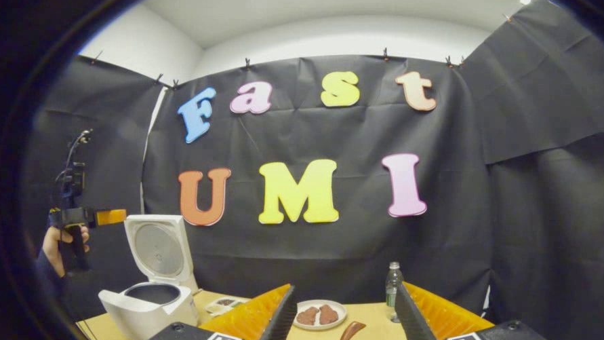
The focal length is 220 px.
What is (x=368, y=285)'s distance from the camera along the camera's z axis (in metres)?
0.773

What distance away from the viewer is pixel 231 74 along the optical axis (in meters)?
1.194

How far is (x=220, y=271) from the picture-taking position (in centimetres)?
89.2

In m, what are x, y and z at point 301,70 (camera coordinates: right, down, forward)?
(-0.032, -0.639, 1.123)

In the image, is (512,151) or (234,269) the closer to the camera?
(512,151)

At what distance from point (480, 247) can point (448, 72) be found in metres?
1.092

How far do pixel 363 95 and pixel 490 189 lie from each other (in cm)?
81.2

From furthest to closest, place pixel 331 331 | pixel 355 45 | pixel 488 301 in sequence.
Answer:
1. pixel 355 45
2. pixel 488 301
3. pixel 331 331

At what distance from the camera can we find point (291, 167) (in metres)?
0.988

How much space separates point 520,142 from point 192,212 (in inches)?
60.48

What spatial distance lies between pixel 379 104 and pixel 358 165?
37.4 cm

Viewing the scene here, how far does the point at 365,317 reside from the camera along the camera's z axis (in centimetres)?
54.7

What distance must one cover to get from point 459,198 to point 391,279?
54.1 centimetres

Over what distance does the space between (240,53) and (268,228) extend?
1318 mm

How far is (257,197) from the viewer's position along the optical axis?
97.8 cm

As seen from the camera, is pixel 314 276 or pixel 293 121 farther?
pixel 293 121

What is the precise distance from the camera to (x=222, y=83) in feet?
3.874

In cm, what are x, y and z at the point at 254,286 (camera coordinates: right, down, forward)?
(-24.6, 58.6, 85.9)

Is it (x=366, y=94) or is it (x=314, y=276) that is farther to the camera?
(x=366, y=94)

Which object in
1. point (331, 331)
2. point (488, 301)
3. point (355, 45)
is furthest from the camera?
point (355, 45)

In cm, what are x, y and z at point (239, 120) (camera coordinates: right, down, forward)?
(-33.5, -30.1, 109.8)

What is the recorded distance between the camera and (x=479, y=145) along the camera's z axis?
2.588 feet

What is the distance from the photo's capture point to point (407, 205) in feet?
2.688
